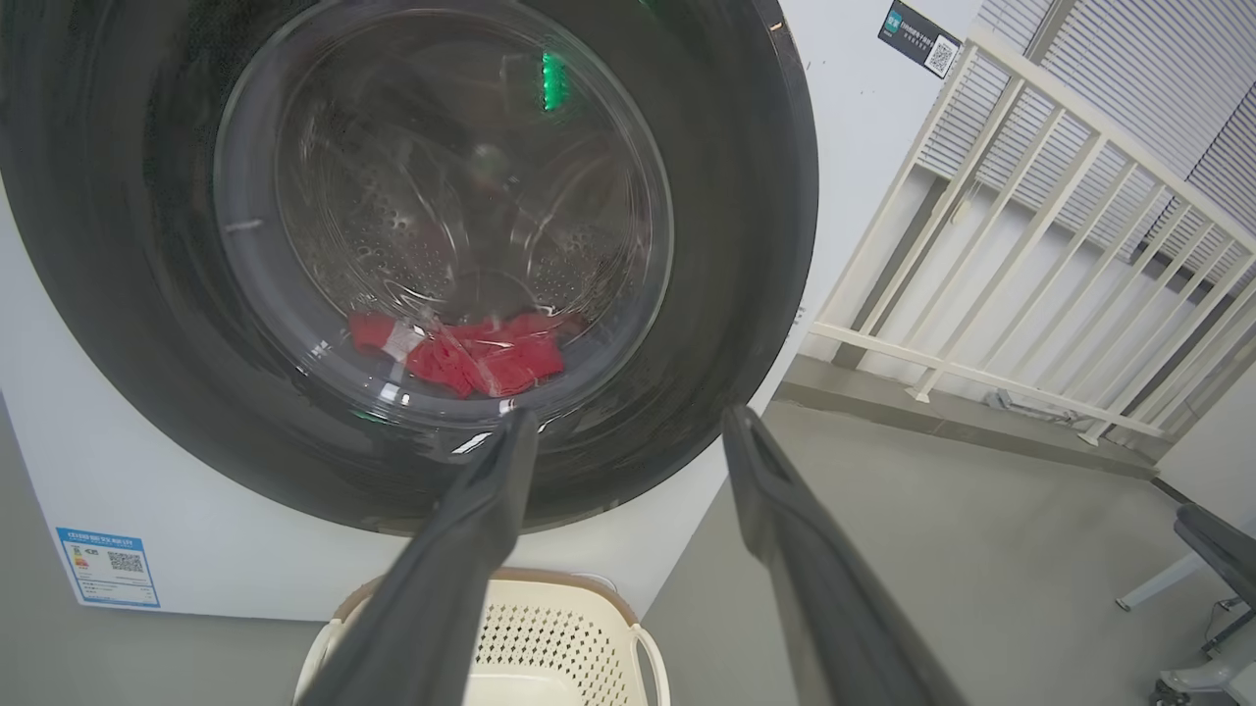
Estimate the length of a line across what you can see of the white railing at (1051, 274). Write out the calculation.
Real size ≈ 75.3 cm
Edge pixels: (983, 383), (1137, 140)
Size in the image = √((1137 - 983)² + (383 - 140)²) = 288 px
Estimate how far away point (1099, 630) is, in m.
0.846
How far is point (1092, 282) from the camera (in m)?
1.331
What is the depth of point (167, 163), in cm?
25.5
